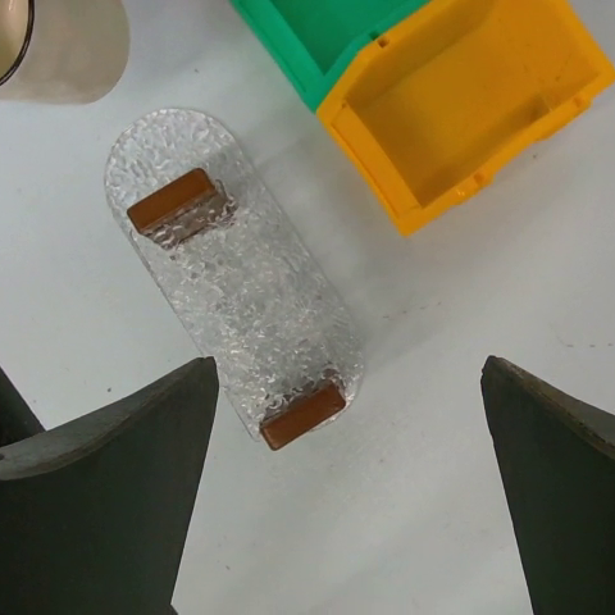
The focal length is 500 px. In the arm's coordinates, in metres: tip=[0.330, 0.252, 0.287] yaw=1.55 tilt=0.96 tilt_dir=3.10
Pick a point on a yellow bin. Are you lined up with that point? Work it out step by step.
Yellow bin: at (473, 80)
Going straight down, the gripper lands at: (341, 354)
Offset right in the picture ≈ 0.111 m
Offset up in the picture ≈ 0.231 m
Picture right, in the arm's axes = (cos(yaw), sin(yaw)) = (cos(1.55), sin(1.55)) = (0.021, 1.000)
Picture up, in the arm's axes = (-sin(yaw), cos(yaw)) = (-1.000, 0.021)
Move = offset right · picture right + offset up · picture up = 0.111 · (0.021, 1.000) + 0.231 · (-1.000, 0.021) = (-0.229, 0.116) m
Target = tip + move = (0.330, 0.252) + (-0.229, 0.116) = (0.101, 0.368) m
Distance to move = √((-0.229)² + 0.116²) = 0.257 m
Lined up (within 0.02 m)? 0.257 ≥ 0.02, so no
